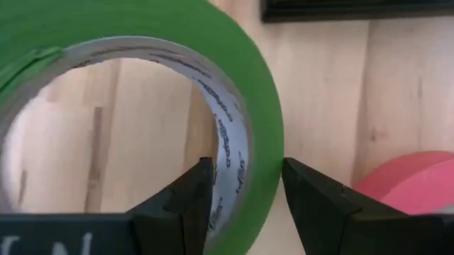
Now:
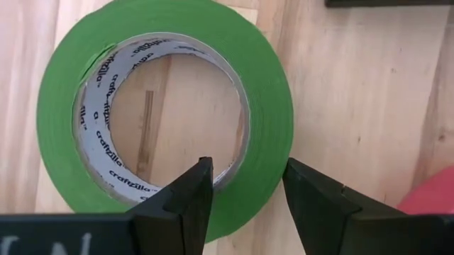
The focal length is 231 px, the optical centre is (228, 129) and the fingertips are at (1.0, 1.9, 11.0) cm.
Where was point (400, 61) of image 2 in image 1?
[331, 70]
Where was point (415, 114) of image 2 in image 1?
[348, 118]
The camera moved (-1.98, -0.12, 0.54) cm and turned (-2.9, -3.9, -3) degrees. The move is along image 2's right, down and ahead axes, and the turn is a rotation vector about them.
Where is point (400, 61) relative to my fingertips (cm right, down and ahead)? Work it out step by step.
Same point in image 1: (331, 70)
Lens distortion: small
Corrected for the turn = (331, 70) rotated by (2.9, 3.9, 3) degrees = (356, 61)
Parallax in x = 356 - 400 = -44 px
Pixels from centre = 356 - 228 = 128 px
Depth = (focal length * move right - pixels from centre * move ahead) / parallax = (231 * (-1.98) - 128 * 0.54) / (-44) = (-457.38 - 69.12) / (-44) = -526.5 / (-44) = 12.0 cm
Right of the camera: about 9.1 cm
Down from the camera: about -3.6 cm
From the fingertips = (right, down, depth) - fingertips = (9.1, -3.6, 12.0) - (1.0, 1.9, 11.0) = (8.1, -5.5, 1.0) cm
Between the fingers? no
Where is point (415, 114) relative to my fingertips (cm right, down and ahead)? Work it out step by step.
Same point in image 1: (348, 118)
Lens distortion: small
Corrected for the turn = (348, 118) rotated by (2.9, 3.9, 3) degrees = (370, 113)
Parallax in x = 370 - 415 = -45 px
Pixels from centre = 370 - 228 = 142 px
Depth = (focal length * move right - pixels from centre * move ahead) / parallax = (231 * (-1.98) - 142 * 0.54) / (-45) = (-457.38 - 76.68) / (-45) = -534.06 / (-45) = 11.9 cm
Right of the camera: about 9.8 cm
Down from the camera: about -0.8 cm
From the fingertips = (right, down, depth) - fingertips = (9.8, -0.8, 11.9) - (1.0, 1.9, 11.0) = (8.8, -2.7, 0.9) cm
Between the fingers? no
